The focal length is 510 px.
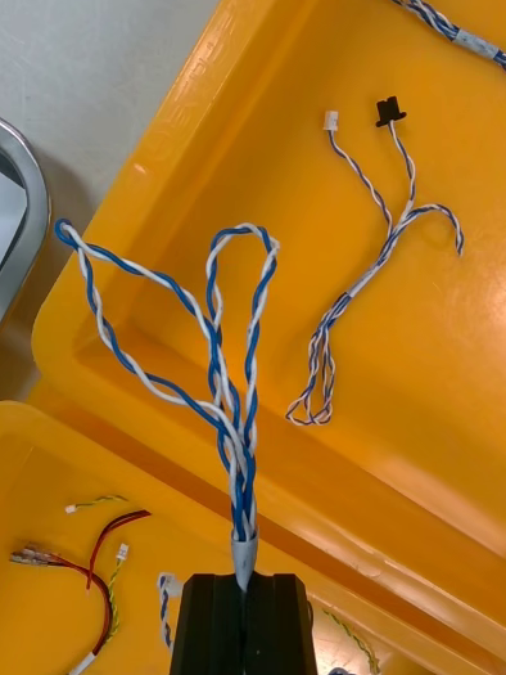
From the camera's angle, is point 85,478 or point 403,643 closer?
point 403,643

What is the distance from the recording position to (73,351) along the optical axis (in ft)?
0.645

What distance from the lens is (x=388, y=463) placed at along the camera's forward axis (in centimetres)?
27.5

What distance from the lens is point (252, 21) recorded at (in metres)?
0.167

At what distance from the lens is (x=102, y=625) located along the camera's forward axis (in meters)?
0.303

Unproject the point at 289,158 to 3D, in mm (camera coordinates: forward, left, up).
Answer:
(238, -17, 84)

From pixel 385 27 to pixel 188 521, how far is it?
0.231 m

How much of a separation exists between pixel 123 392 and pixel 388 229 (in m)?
0.143

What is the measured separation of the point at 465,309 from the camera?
25.3 centimetres

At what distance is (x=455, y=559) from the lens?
0.253 metres

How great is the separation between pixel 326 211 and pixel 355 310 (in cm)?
5.0

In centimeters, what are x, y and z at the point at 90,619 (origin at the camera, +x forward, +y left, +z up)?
(30.2, 9.9, -17.1)

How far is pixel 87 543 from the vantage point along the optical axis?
0.949ft

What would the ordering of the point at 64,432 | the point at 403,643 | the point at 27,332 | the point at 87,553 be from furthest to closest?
the point at 87,553, the point at 27,332, the point at 403,643, the point at 64,432

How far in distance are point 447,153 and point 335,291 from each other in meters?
0.081

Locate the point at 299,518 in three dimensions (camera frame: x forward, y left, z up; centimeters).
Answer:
(21.1, -2.0, -7.6)

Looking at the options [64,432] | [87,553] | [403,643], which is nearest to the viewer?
[64,432]

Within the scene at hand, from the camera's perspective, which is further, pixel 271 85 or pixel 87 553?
pixel 87 553

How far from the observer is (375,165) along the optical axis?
23.7 cm

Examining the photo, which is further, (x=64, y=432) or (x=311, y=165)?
(x=311, y=165)

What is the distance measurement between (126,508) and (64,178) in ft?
0.589

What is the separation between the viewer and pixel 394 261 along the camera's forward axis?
0.248 metres

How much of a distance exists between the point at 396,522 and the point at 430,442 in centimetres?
4.8
